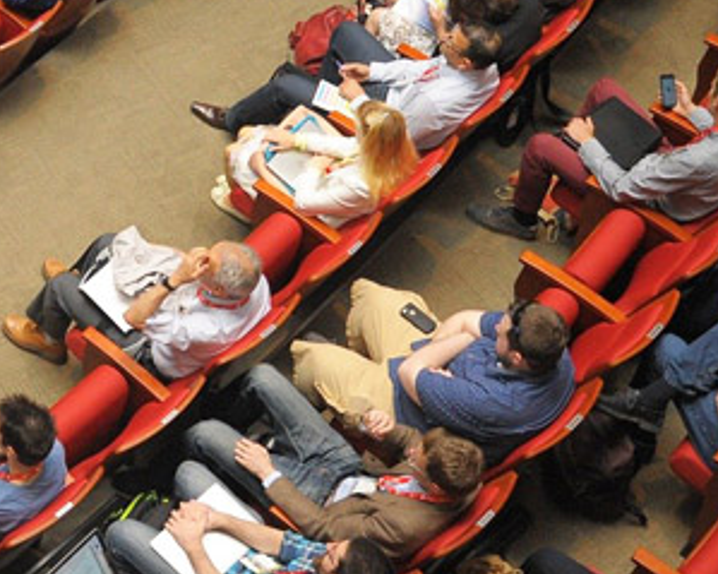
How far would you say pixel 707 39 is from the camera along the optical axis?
17.5 ft

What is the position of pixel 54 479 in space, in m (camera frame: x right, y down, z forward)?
(-0.74, 0.47, 4.09)

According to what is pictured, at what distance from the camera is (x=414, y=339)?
4668 mm

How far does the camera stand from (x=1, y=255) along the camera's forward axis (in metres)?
5.03

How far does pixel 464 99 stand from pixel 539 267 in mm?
596

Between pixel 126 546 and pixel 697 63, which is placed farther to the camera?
pixel 697 63

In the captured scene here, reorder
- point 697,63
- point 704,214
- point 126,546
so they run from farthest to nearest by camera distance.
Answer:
1. point 697,63
2. point 704,214
3. point 126,546

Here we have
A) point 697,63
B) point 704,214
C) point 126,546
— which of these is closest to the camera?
point 126,546

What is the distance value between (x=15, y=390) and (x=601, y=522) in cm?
165

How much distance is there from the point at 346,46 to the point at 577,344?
1.22m

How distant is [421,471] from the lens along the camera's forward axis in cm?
413

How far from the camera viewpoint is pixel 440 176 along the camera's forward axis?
541 cm

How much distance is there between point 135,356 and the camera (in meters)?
4.52

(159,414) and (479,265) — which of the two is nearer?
(159,414)

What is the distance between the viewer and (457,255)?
5.26m

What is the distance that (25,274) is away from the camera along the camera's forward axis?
500cm

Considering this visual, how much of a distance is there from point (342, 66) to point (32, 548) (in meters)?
1.76

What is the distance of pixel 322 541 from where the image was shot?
13.7 feet

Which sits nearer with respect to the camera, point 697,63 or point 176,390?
point 176,390

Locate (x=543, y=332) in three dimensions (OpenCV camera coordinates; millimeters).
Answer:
(438, 106, 4154)

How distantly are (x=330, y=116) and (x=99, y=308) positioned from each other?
94 cm

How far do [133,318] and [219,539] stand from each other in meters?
0.68

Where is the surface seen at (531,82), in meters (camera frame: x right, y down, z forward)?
(0.56, -0.66, 5.56)
